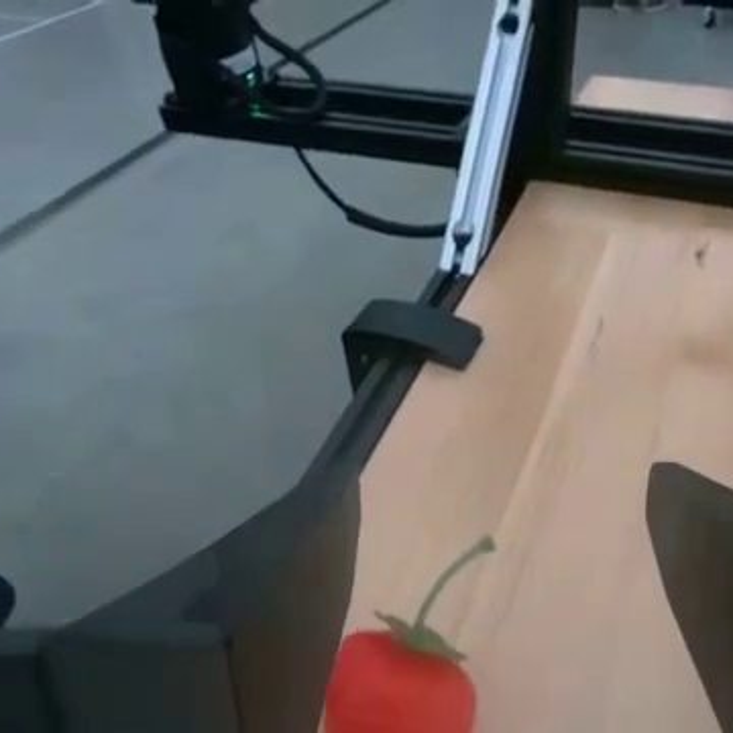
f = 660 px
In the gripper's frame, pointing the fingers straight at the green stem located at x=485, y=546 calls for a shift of 0.001 metres right and 0.080 metres down.
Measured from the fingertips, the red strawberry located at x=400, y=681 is 0.087 metres away.
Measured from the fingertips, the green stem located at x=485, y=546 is 0.125 metres away.
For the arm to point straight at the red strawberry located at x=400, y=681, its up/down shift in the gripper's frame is 0.076 metres down.
